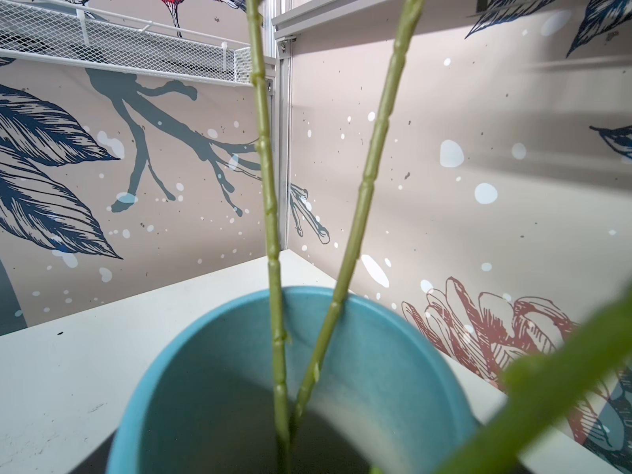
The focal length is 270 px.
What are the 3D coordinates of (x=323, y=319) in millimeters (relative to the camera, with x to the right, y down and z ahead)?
(2, 26, 90)

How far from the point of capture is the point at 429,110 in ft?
1.155

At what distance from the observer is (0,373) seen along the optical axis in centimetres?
28.6

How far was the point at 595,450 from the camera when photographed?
0.933 feet

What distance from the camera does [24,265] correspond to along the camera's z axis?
0.379m

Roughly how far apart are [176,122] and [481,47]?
17.96 inches

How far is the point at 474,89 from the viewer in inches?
12.26

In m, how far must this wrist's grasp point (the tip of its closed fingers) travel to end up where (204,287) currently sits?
0.416

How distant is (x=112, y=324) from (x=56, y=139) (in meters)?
0.265

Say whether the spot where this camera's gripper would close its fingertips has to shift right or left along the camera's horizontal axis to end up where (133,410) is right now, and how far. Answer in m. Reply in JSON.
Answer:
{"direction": "left", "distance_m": 0.030}

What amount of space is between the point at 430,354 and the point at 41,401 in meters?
0.393

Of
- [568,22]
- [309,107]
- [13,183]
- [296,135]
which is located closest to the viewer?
[568,22]

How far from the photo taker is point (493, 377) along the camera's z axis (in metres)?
0.346

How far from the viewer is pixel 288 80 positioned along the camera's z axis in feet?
1.732

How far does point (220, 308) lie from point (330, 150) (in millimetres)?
450

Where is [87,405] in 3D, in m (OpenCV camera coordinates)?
(-0.237, 0.164, 0.265)

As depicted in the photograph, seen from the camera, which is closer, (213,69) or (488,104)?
(488,104)

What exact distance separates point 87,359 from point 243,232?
1.151ft

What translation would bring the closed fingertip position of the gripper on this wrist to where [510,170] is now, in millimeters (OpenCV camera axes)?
(219, -117, 207)

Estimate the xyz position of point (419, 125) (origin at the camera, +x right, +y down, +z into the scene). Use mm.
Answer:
(139, -141, 366)

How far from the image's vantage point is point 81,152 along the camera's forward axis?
385 mm

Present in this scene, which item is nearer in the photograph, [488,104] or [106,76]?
[488,104]

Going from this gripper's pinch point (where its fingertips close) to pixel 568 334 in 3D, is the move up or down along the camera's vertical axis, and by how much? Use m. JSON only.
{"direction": "down", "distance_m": 0.045}

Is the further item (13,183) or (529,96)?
(13,183)

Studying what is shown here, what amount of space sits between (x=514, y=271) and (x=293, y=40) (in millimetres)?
506

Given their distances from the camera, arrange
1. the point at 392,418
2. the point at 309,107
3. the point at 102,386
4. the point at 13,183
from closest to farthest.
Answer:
1. the point at 392,418
2. the point at 102,386
3. the point at 13,183
4. the point at 309,107

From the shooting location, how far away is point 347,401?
8.6cm
